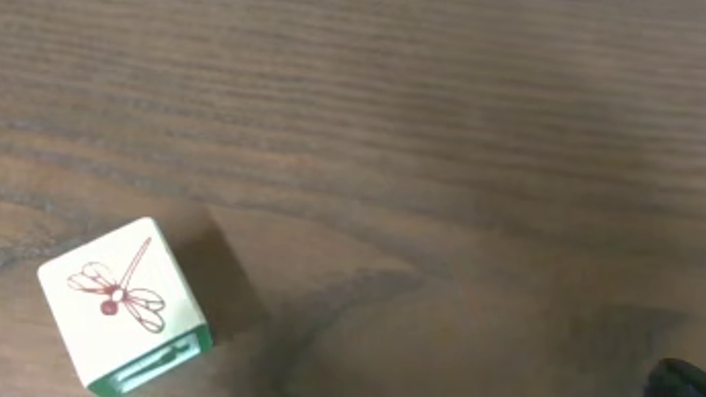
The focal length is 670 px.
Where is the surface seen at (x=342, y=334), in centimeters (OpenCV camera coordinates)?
(-0.3, 3.7, 18.4)

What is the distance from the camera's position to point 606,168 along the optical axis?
217 millimetres

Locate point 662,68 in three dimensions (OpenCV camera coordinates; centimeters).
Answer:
(10.8, -4.6, 23.8)

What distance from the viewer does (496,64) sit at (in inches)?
9.01

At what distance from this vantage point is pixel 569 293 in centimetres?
19.8

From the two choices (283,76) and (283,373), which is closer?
(283,373)

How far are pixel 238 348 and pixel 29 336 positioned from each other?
0.182 feet

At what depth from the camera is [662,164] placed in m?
0.221

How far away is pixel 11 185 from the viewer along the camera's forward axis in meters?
0.188

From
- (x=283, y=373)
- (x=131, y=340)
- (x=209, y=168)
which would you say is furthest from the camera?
(x=209, y=168)

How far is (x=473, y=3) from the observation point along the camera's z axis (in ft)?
0.784

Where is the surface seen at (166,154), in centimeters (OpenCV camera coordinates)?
(-5.7, -1.3, 19.8)

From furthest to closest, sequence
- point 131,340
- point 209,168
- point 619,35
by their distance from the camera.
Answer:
point 619,35 > point 209,168 > point 131,340

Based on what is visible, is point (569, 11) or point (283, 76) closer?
point (283, 76)

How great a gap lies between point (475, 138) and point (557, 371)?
74mm

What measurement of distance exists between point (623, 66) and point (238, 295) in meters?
0.154

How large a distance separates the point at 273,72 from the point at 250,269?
6.7 centimetres

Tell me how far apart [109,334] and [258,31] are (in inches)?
4.58

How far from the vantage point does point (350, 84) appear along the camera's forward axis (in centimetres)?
21.7

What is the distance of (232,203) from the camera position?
0.195 meters

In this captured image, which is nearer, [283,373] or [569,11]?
[283,373]

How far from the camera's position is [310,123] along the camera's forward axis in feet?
0.687

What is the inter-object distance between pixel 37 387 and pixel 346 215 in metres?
0.096
